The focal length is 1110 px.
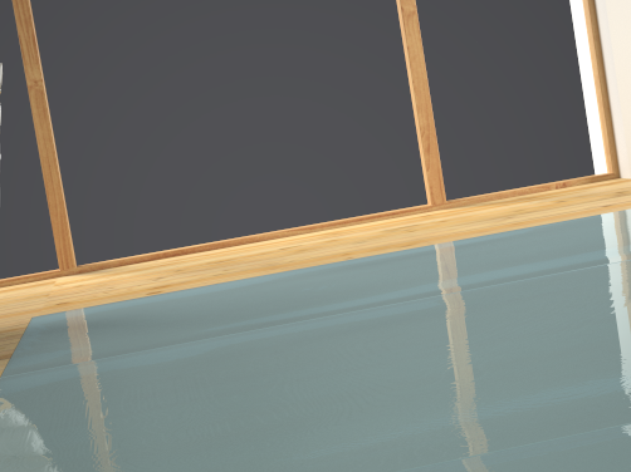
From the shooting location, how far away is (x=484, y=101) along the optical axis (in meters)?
5.69

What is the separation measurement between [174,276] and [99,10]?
1.49 metres

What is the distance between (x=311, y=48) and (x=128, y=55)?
0.90 m

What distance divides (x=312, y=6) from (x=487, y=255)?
2107 mm

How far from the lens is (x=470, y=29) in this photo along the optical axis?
18.6ft

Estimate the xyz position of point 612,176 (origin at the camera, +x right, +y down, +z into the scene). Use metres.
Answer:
(1.54, -0.31, 5.82)

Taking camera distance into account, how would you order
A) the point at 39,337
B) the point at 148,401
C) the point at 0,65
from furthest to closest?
the point at 0,65
the point at 39,337
the point at 148,401

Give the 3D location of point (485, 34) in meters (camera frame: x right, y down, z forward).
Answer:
(0.87, -1.03, 5.67)

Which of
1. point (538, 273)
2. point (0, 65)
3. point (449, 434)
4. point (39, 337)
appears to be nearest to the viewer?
point (449, 434)

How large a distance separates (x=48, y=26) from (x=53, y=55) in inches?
5.5

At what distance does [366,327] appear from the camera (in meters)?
2.98

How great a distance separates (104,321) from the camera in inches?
148

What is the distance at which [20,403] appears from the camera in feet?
8.87

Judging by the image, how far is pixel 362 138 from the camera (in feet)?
18.4

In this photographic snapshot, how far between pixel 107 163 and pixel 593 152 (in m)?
2.50

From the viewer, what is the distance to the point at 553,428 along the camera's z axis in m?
1.88

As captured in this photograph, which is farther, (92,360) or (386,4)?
(386,4)

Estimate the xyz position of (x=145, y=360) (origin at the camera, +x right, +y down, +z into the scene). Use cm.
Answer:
(-46, 33, 299)

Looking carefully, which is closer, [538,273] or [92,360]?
[92,360]

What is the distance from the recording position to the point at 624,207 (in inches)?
181

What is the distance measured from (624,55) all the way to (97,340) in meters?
3.38

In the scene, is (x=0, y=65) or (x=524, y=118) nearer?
(x=0, y=65)

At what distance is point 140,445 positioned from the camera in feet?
7.12
